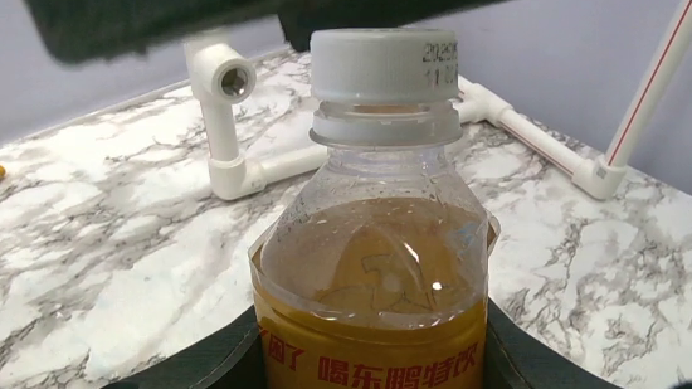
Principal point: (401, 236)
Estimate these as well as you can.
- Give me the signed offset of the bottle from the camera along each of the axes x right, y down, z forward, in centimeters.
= (-0.6, 0.6, 9.3)
